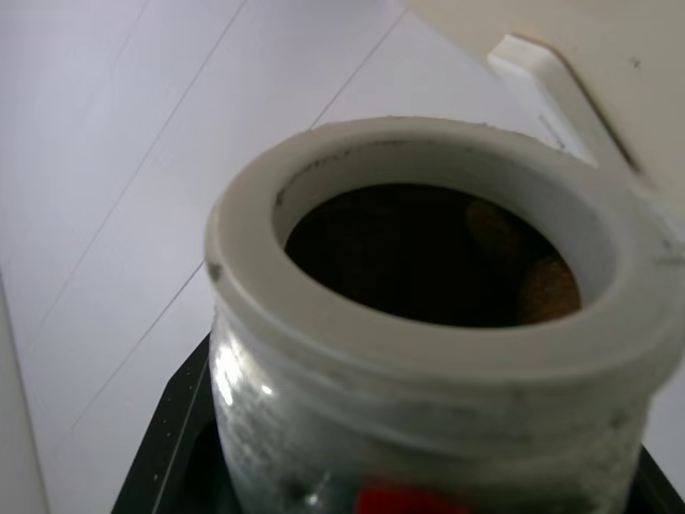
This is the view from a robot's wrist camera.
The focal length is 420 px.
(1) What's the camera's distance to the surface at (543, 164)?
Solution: About 61 millimeters
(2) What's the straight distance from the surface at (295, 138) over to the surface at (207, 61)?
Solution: About 873 millimeters
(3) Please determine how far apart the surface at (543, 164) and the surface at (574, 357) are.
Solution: About 28 millimeters
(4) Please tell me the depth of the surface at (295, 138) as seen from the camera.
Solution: About 65 millimeters
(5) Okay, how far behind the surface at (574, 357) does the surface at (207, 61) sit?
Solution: About 764 millimeters
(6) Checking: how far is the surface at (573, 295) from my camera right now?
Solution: About 62 millimeters
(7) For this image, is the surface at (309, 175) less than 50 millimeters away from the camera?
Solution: No
